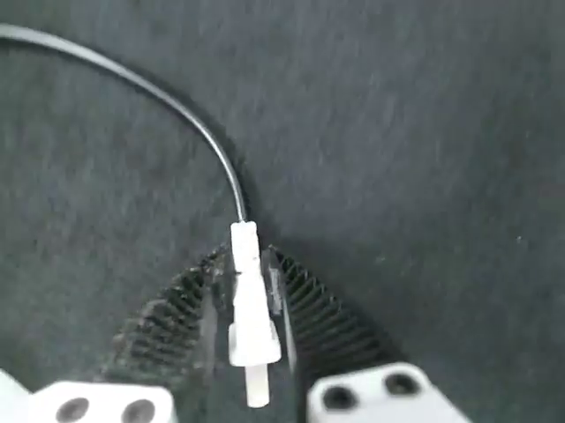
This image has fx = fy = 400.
the spot at (372, 384) → the two-prong plug @ (248, 304) length	0.049 metres.
spatial distance the spot at (274, 289) to the spot at (45, 210)	0.071 metres.
3D distance between the spot at (216, 30) and the spot at (358, 228)	0.072 metres.
the two-prong plug @ (248, 304) range from camera	0.118 metres.
the spot at (358, 228) range from camera	0.126 metres.
the spot at (505, 396) distance to camera	0.141 metres.
the spot at (372, 384) distance from lens	0.077 metres.
range the spot at (484, 243) to the spot at (505, 396)	0.058 metres.
